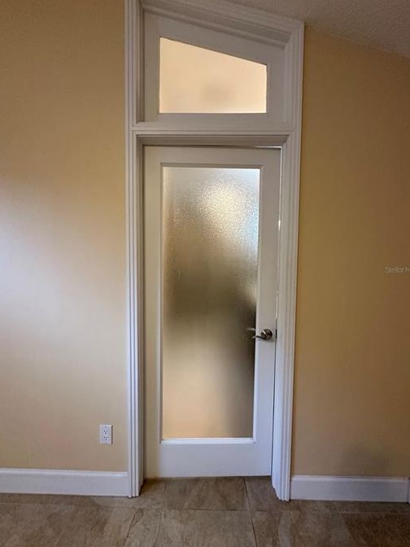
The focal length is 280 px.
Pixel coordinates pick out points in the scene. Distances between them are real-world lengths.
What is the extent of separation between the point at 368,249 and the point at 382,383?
783mm

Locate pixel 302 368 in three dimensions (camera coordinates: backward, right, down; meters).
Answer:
(-1.63, 0.56, 0.54)

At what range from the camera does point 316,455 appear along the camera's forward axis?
1661 mm

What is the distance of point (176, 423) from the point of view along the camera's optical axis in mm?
1779

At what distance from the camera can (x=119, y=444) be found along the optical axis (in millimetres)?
1637

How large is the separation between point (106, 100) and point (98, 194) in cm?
50

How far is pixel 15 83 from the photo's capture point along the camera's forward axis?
4.82 ft

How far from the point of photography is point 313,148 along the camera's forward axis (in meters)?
1.52

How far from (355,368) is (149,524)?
139cm

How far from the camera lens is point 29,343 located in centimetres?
160

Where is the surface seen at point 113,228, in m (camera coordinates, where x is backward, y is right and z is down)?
(-1.55, -0.51, -0.25)

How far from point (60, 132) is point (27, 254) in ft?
2.29

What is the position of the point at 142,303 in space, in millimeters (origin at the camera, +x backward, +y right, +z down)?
(-1646, -369, 174)

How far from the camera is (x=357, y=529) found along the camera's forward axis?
1495mm

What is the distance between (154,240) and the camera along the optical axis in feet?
5.39

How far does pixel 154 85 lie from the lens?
5.05 ft

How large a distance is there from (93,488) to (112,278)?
4.06ft

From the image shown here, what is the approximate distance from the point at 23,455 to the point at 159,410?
82 centimetres
